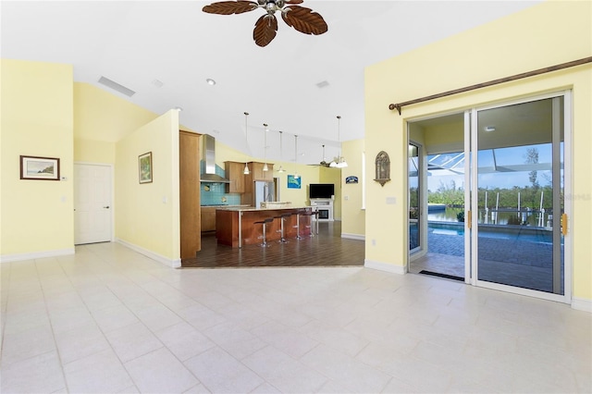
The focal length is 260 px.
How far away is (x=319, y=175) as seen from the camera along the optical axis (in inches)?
512

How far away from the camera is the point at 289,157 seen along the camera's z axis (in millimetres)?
10664

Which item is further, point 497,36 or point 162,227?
point 162,227

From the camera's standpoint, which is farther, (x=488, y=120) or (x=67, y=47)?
(x=67, y=47)

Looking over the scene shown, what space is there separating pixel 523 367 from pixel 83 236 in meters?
8.23

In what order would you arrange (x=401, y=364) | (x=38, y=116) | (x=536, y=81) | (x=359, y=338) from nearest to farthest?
(x=401, y=364)
(x=359, y=338)
(x=536, y=81)
(x=38, y=116)

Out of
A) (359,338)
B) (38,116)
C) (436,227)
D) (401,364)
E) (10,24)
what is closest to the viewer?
(401,364)

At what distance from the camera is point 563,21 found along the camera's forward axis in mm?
2719

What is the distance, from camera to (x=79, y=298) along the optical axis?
3049 millimetres

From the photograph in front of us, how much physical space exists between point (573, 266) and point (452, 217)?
5.82m

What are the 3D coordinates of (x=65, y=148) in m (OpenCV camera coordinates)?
(-4.71, -0.99, 5.39)

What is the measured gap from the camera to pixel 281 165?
1128cm

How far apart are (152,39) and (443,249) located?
6828mm

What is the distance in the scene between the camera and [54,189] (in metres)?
5.32

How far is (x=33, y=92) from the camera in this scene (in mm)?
5082

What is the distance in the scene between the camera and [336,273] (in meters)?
4.02

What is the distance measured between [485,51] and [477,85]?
432 mm

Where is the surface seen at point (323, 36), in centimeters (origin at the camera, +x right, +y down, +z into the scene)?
(39, -227, 373)

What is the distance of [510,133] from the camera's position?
10.7ft

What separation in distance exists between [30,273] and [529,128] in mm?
7245

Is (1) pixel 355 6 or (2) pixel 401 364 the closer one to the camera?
(2) pixel 401 364

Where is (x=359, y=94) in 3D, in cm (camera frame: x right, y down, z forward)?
(123, -198, 511)

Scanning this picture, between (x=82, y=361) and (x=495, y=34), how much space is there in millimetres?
5064
